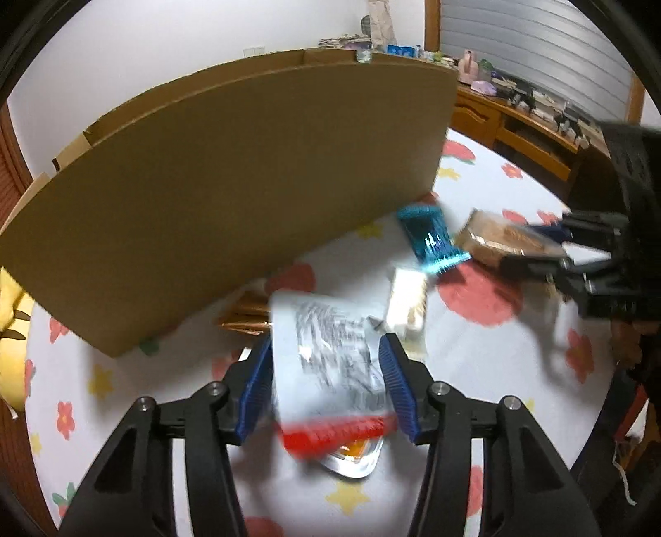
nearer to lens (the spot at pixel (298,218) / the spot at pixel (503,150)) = the spot at pixel (298,218)
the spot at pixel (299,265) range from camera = 17.2 centimeters
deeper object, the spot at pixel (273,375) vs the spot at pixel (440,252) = the spot at pixel (440,252)
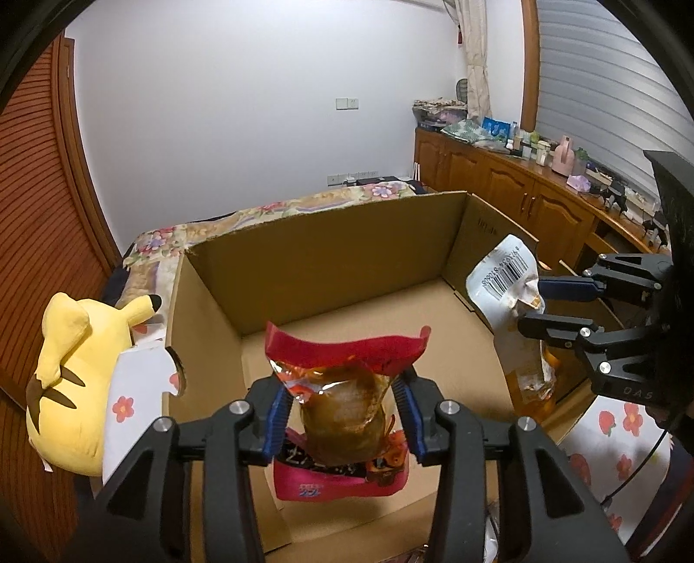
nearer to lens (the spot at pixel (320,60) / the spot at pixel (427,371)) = the spot at pixel (427,371)
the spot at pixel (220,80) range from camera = 115.7 centimeters
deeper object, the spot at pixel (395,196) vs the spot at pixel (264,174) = the spot at pixel (264,174)
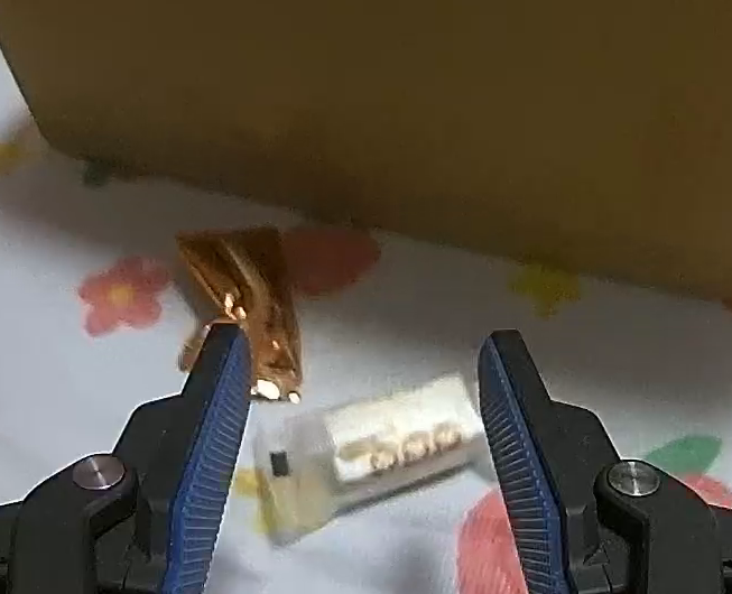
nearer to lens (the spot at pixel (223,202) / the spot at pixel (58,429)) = the spot at pixel (58,429)
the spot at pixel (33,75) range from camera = 23.6 centimeters
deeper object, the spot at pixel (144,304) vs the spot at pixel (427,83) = the spot at pixel (144,304)
